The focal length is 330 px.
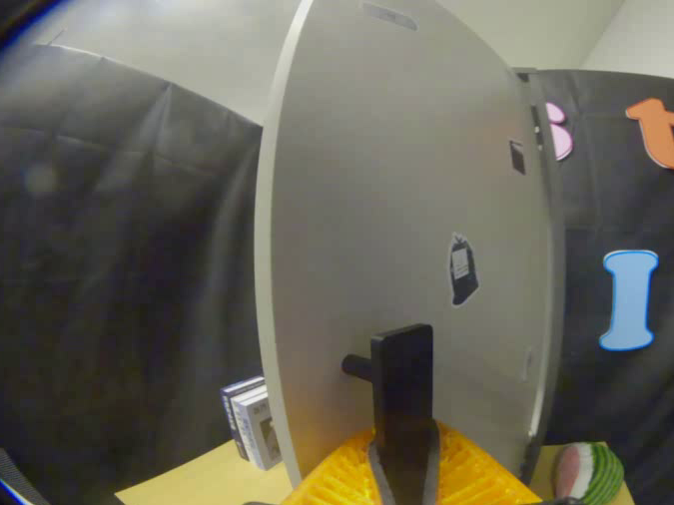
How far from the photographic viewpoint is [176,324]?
2.868ft

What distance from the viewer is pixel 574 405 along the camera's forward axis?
0.636 meters

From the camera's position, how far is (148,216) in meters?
0.825

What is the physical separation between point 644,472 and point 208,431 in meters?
1.465

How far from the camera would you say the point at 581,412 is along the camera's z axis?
2.034 ft

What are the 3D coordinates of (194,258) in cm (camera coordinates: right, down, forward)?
(-44.2, 0.9, 94.2)

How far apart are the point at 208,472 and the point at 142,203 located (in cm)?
85.9

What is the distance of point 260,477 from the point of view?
0.651 meters

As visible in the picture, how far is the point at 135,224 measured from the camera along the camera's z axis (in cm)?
79.3

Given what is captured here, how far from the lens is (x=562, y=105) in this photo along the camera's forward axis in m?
0.650

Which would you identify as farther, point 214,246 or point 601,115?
point 214,246

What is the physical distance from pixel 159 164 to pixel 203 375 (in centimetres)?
73.4

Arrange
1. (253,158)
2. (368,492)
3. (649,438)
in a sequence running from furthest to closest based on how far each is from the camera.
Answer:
1. (253,158)
2. (649,438)
3. (368,492)

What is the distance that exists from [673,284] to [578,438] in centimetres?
59.7

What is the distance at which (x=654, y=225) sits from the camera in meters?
0.516

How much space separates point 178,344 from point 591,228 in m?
1.193

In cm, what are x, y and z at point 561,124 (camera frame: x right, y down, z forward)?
(55.9, -42.4, 66.0)

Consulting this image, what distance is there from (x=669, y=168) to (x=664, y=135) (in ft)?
0.359

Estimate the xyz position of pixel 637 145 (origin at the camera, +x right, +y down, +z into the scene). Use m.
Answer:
(0.724, -0.363, 0.527)

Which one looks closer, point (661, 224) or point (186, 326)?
point (661, 224)

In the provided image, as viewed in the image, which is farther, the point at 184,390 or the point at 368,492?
the point at 184,390

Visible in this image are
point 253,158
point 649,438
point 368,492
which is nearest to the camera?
point 368,492

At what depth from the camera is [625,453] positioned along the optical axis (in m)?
0.499
